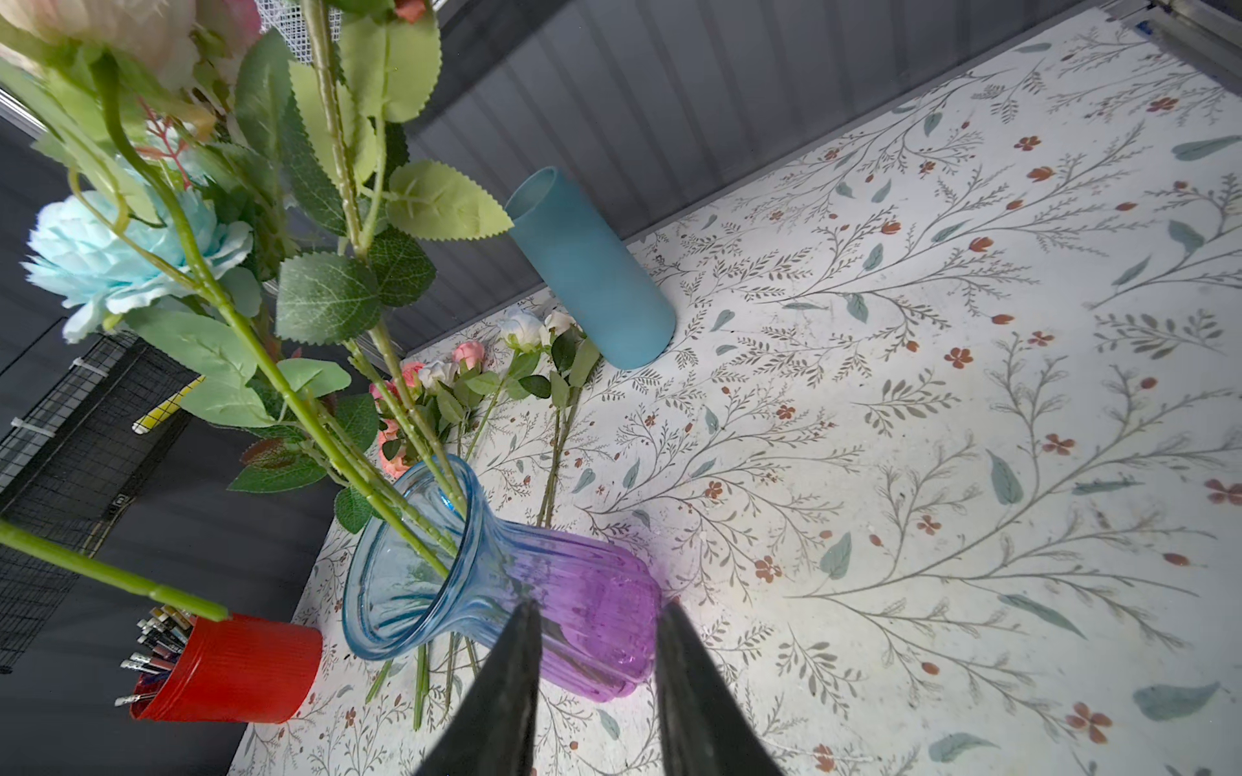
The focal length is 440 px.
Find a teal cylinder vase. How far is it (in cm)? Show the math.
Location: (592, 273)
Endpoints: (522, 183), (657, 356)
Span in the image = √((657 - 522)² + (356 - 183)²) = 219 px
Actual span ≈ 22.0 cm
Depth = focal length · actual span / span in the image = 440 · 22.0 / 219 = 44.2 cm
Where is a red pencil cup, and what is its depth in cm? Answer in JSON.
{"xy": [248, 667], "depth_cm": 52.3}
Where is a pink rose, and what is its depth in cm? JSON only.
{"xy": [468, 354], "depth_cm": 71.1}
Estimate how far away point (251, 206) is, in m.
0.205
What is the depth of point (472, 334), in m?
0.822
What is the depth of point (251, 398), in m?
0.210
